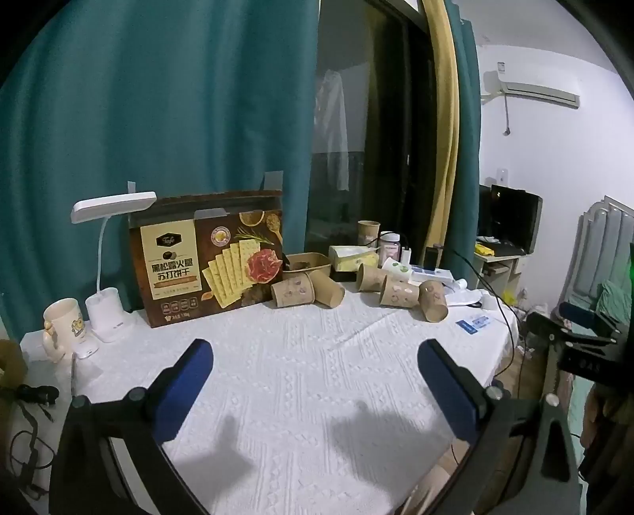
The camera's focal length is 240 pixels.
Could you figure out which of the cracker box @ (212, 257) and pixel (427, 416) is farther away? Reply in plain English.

When the cracker box @ (212, 257) and pixel (427, 416) are compared by camera distance, the farther is the cracker box @ (212, 257).

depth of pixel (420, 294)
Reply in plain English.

Pixel (420, 294) lies at roughly 53.6cm from the camera.

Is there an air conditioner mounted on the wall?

Yes, a white air conditioner is mounted high on the wall at the right.

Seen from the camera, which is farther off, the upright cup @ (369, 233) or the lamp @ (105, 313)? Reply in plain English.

Between the upright cup @ (369, 233) and the lamp @ (105, 313), the more distant from the lens is the upright cup.

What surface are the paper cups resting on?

They are on a table covered with a white patterned cloth.

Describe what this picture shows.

Two dark gripper arms reach over a table with a white cloth, which holds a lamp, a mug, a brown food box and several paper cups, in a room with teal curtains.

